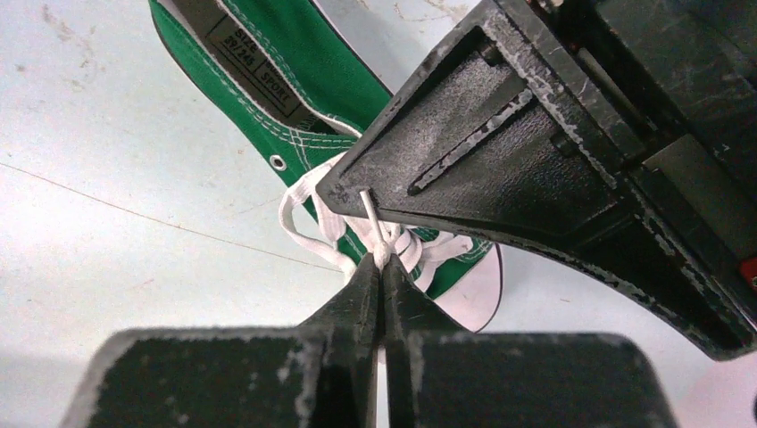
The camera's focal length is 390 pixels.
Given the gripper's current pointing direction, how far ahead of the fingertips is the sneaker? Answer in a sentence.
To be level with the sneaker, the gripper must still advance 6.7 centimeters.

is the sneaker more right than the gripper fingers
(yes/no)
No

